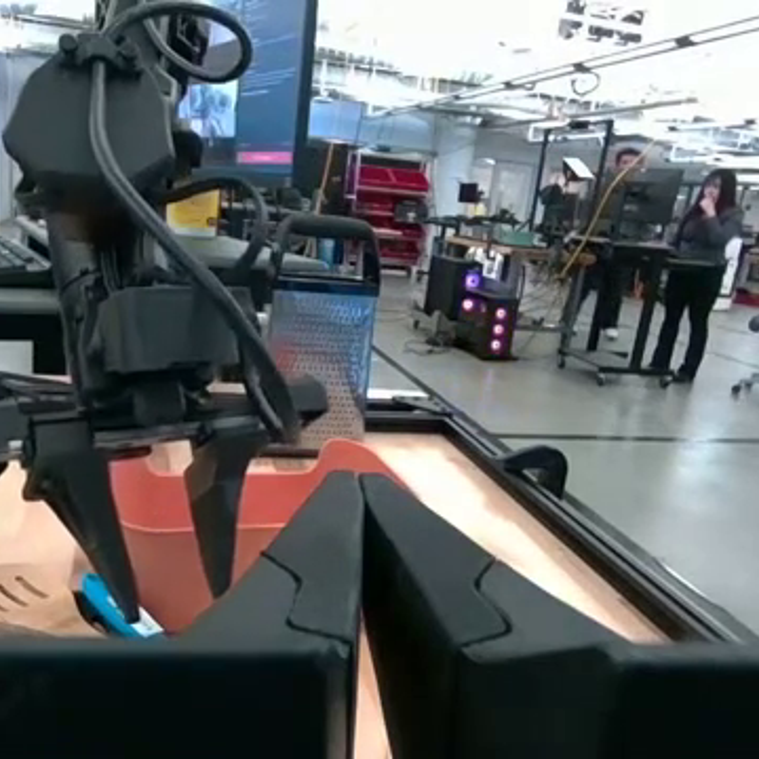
[request] To point the jaws dead-on at the slotted wooden turner at <13, 597>, how much should they move horizontally and vertically in the gripper's frame, in meters?
[reply] 0.188 m left, then 0.223 m down
[request] what's the forward distance to the slotted wooden turner at <13, 597> from the fingertips along the approach axis
(in meters)
[reply] ~0.260 m
